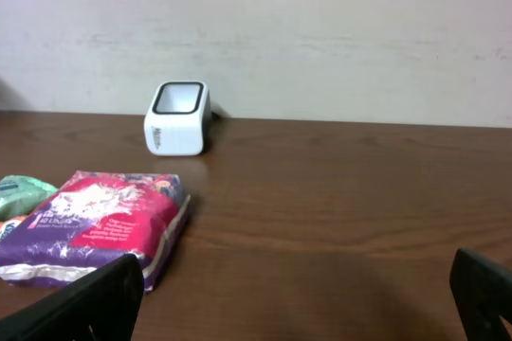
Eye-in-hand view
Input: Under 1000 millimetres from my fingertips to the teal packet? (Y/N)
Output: Y.
